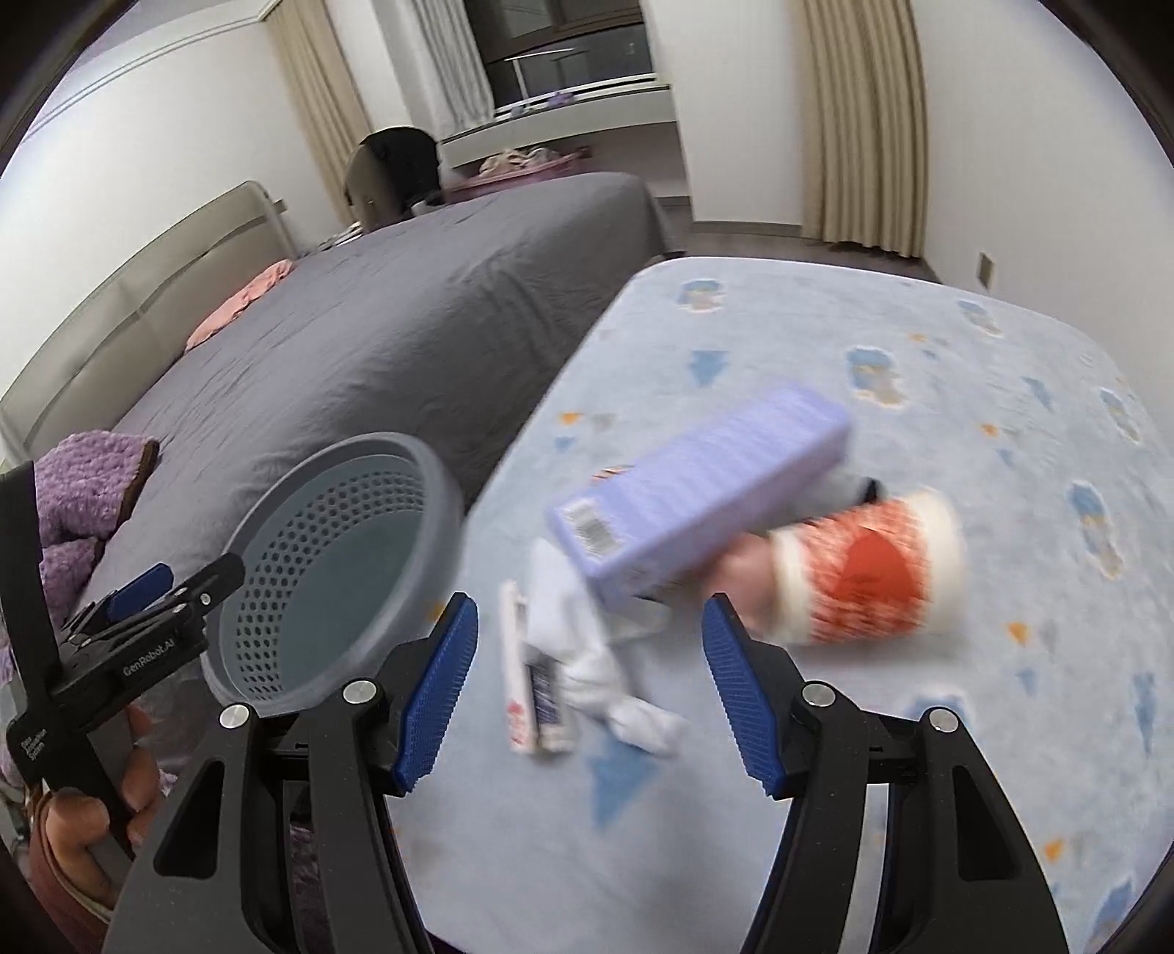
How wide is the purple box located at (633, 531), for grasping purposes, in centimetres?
5.1 cm

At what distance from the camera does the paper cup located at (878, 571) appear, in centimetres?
15.3 cm

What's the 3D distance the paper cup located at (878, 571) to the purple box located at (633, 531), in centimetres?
10.3 cm

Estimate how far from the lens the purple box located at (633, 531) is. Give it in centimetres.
17.9 cm

